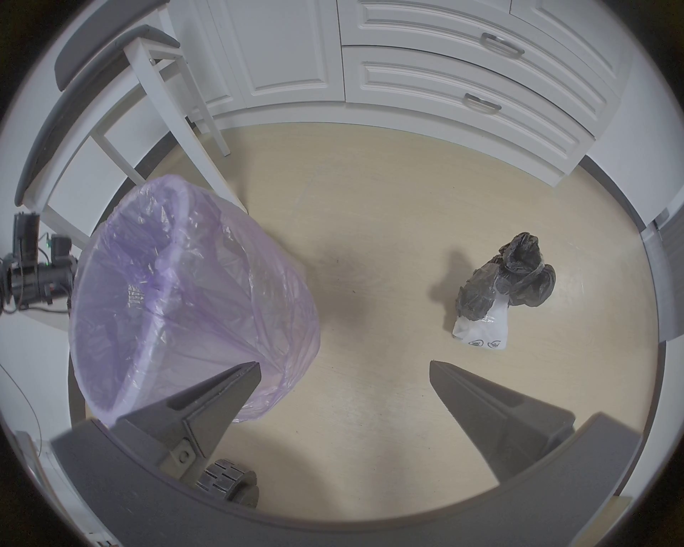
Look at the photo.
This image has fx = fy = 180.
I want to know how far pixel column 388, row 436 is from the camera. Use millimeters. 225 millimeters
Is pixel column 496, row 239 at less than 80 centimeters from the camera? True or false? true
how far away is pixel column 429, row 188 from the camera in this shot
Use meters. 0.40 meters
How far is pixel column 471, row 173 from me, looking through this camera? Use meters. 0.41 meters
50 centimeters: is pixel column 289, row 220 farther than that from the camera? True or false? false
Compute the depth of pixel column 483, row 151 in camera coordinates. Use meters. 0.44 meters
